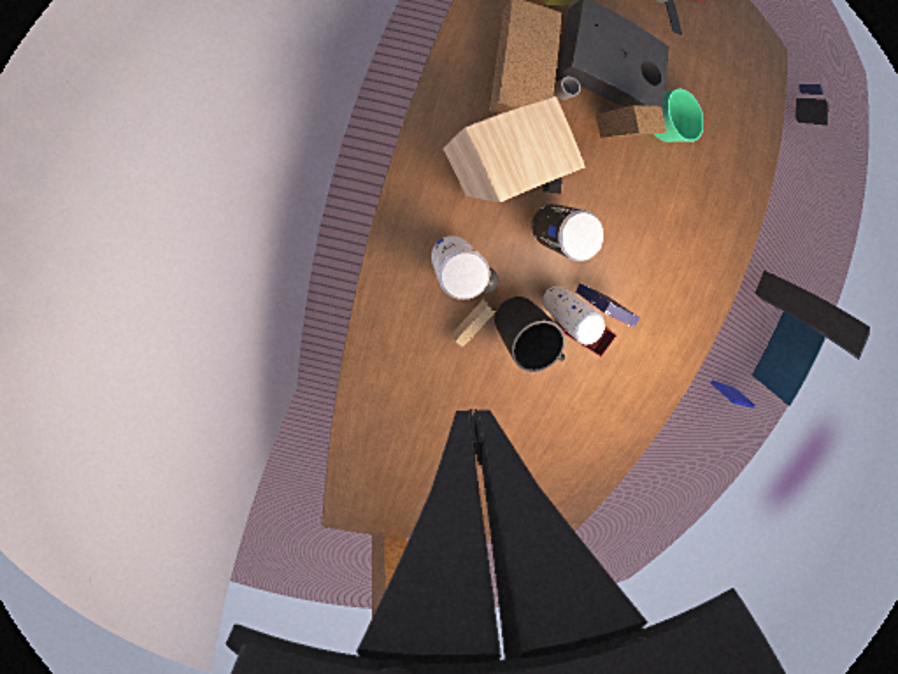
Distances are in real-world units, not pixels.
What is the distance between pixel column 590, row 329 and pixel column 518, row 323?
108 millimetres
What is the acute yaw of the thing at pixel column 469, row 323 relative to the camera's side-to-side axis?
49 degrees
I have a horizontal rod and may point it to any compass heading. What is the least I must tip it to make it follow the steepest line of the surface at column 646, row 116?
1 degree
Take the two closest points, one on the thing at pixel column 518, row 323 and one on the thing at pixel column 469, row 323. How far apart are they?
13 millimetres
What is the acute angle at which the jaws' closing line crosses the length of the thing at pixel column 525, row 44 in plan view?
82 degrees
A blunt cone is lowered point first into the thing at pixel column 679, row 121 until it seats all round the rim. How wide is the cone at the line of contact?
94 millimetres
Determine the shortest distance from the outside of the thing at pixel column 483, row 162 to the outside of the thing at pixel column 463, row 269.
65 millimetres
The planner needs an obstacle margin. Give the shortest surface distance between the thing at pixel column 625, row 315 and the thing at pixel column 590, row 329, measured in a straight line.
16 millimetres
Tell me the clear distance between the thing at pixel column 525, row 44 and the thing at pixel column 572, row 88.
19 millimetres
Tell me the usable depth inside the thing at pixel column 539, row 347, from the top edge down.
105 millimetres
